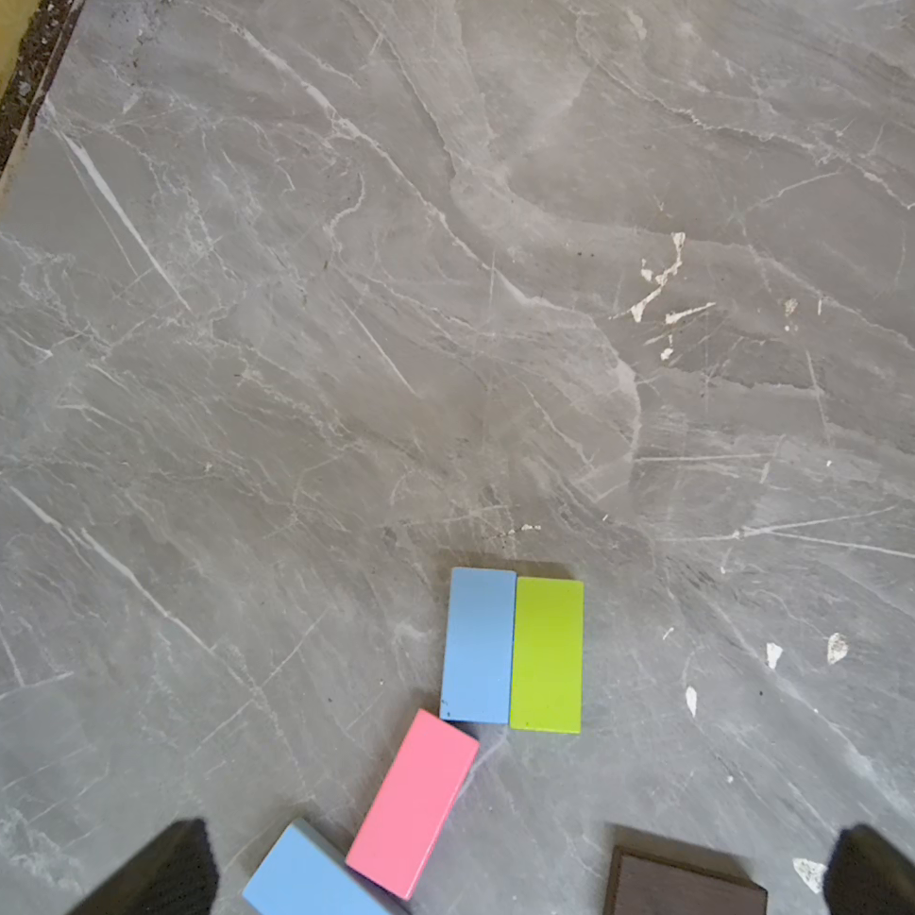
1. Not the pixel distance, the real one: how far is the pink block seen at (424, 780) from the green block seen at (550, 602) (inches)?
3.3
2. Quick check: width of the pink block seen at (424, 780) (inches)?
1.1
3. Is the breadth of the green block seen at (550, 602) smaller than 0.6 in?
no
